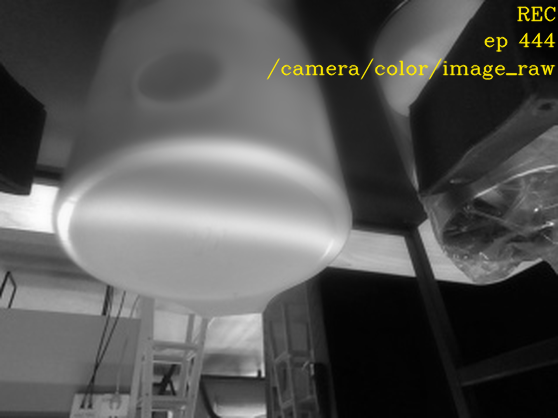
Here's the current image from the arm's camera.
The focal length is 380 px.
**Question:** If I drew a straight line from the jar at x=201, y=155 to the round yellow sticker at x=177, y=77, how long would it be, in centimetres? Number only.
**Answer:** 1.6

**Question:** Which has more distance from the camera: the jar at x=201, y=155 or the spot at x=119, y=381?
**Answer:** spot at x=119, y=381

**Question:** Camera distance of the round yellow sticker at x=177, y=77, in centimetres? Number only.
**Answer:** 6.3

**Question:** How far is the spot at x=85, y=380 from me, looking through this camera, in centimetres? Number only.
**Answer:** 120.8

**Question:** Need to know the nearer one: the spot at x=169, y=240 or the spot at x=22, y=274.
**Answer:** spot at x=169, y=240

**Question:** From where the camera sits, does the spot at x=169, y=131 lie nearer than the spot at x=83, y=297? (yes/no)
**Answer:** yes

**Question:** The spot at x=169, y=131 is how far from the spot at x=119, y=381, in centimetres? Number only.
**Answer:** 142.1

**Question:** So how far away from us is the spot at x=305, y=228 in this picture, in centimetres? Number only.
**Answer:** 7.7

